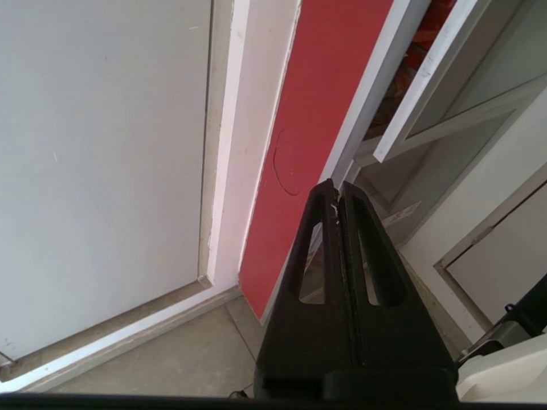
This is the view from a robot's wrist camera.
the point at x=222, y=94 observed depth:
25 inches.
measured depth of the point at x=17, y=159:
21 inches.
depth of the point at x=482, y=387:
15 inches.
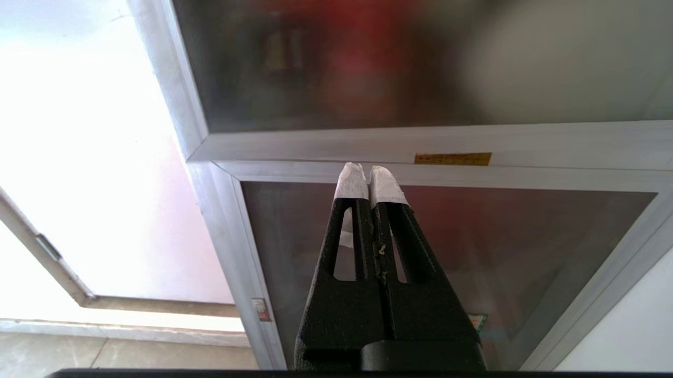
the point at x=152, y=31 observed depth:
13 inches.
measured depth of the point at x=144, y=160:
28 inches.
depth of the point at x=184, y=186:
29 inches.
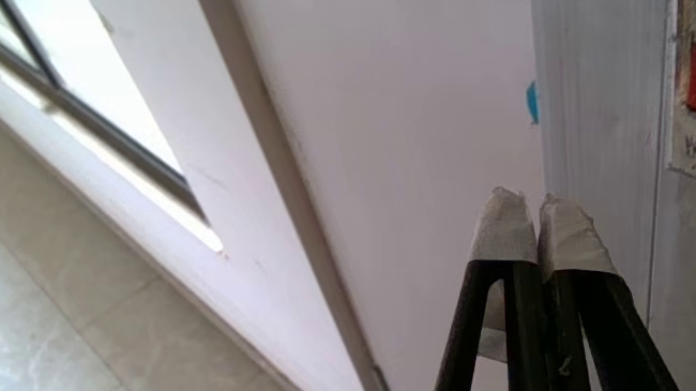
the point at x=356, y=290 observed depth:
40 inches.
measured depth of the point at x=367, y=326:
43 inches.
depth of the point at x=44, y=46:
87 inches.
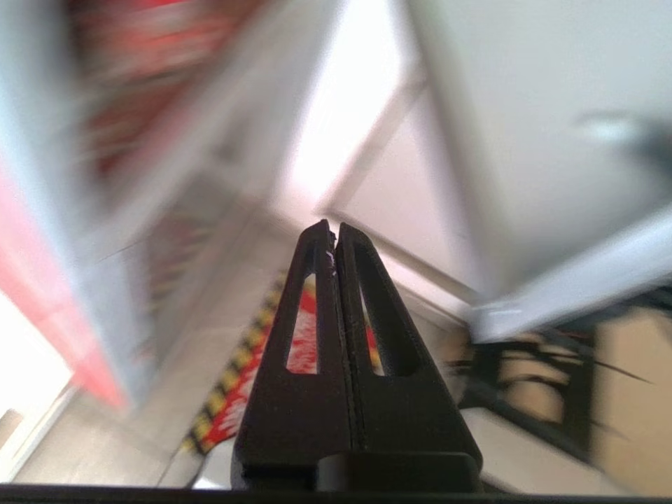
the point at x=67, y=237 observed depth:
11 inches.
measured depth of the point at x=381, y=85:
33 inches.
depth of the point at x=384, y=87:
33 inches.
